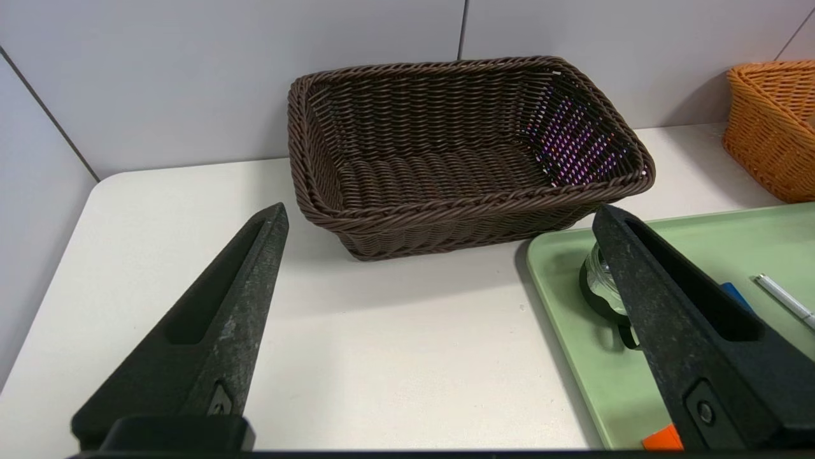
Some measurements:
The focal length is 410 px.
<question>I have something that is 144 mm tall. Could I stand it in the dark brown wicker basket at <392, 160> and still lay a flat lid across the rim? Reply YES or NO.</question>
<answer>NO</answer>
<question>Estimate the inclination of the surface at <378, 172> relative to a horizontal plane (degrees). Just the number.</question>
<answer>2</answer>
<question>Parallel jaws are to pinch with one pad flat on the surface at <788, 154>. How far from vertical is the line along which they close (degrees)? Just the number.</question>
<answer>68</answer>
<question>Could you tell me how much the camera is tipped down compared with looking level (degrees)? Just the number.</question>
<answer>51</answer>
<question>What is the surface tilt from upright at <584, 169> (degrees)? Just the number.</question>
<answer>14</answer>
